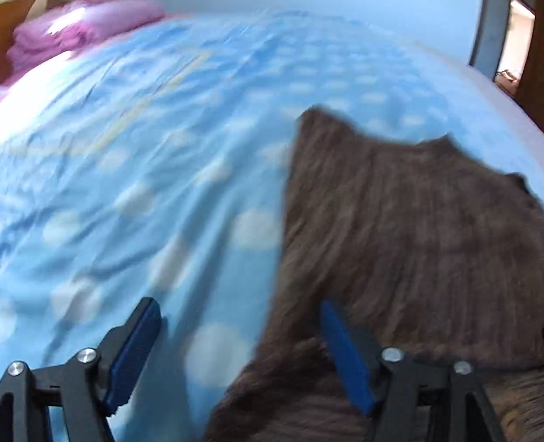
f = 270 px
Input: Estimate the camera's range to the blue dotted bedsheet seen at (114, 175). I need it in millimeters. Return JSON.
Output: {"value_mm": 161}
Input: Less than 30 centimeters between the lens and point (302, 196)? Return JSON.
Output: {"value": true}
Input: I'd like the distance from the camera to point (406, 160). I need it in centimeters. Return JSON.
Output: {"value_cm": 19.1}
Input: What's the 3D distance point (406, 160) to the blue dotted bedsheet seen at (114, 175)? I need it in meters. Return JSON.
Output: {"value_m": 0.220}
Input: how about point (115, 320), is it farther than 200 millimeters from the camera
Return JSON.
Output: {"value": false}
